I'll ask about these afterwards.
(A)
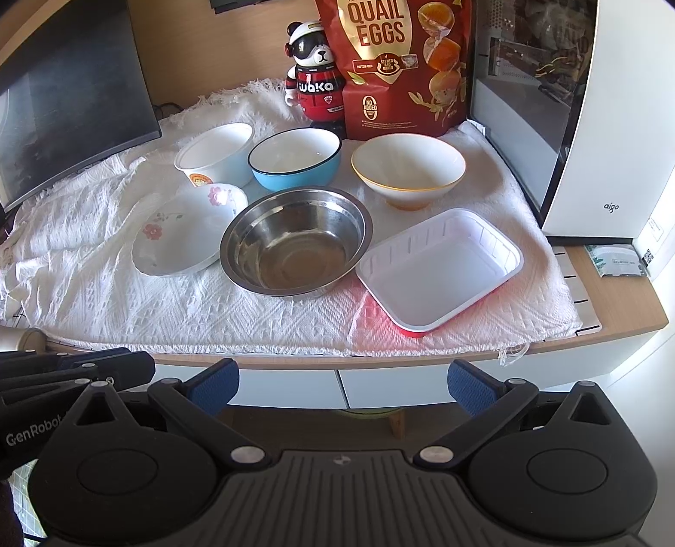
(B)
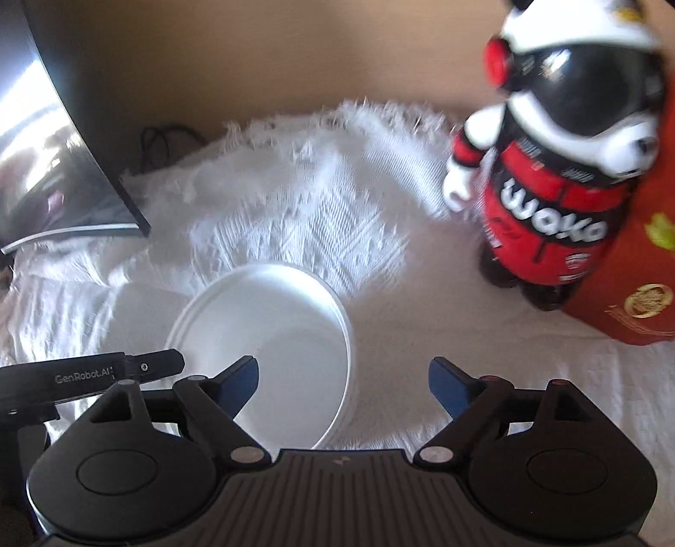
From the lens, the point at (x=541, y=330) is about 22.3 cm away.
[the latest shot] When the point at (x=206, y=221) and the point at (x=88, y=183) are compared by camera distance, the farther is the point at (x=206, y=221).
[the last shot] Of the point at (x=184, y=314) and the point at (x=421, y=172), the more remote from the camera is the point at (x=421, y=172).
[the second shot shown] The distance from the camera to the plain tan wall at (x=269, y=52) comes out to 23.1 cm.
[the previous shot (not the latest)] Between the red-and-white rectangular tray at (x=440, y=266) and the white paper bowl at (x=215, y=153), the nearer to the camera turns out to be the red-and-white rectangular tray.
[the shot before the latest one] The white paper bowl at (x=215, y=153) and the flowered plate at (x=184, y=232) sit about 17.3 cm from each other.
